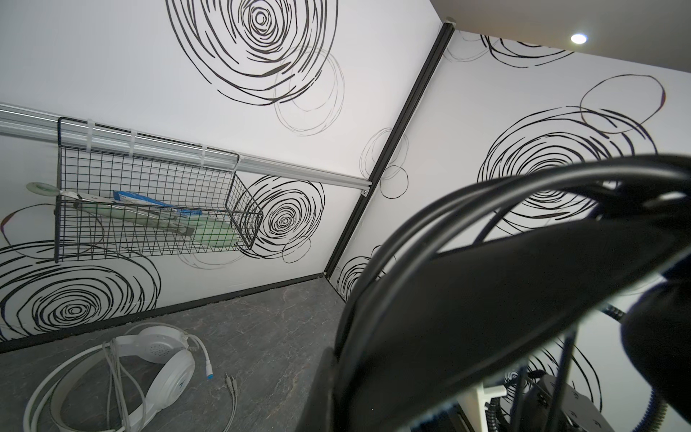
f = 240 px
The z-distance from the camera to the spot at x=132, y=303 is 60 cm.
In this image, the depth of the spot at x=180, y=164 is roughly 47 cm.
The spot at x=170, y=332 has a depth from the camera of 50 cm.
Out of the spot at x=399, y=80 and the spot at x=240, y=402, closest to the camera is the spot at x=240, y=402.
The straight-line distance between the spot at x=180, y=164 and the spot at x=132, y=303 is 38 cm.
